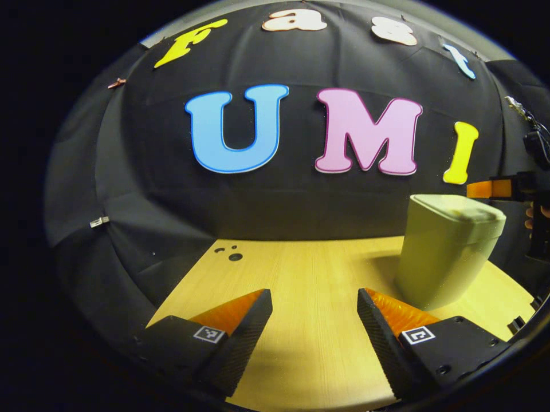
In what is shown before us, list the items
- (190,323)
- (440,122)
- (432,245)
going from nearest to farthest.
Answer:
(190,323) < (432,245) < (440,122)

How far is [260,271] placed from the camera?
0.56 meters

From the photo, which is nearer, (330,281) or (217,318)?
(217,318)

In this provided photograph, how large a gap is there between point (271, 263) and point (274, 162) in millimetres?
376

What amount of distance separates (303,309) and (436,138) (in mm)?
727

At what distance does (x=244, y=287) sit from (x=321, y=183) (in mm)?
433

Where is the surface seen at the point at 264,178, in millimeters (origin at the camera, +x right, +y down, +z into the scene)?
(-34, -98, 580)

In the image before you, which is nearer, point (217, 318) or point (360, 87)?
point (217, 318)

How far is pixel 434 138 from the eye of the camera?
1.310 ft

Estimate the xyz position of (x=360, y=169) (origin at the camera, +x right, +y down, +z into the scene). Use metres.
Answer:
(0.263, -0.134, 0.522)

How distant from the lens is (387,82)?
37.3 cm

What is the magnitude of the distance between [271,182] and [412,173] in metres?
0.48

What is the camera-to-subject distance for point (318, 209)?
0.61 metres

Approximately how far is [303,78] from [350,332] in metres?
0.76

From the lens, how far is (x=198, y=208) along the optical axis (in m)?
0.66

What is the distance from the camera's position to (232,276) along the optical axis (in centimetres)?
54.1

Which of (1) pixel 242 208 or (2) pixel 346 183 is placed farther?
(1) pixel 242 208

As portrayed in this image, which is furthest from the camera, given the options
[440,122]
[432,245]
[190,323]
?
[440,122]

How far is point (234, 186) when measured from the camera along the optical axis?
604 mm

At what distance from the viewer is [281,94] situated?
45.0cm

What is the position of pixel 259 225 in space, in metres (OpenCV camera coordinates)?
(-0.058, 0.082, 0.678)

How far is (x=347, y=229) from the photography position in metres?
0.64

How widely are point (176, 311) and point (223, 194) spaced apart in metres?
0.45
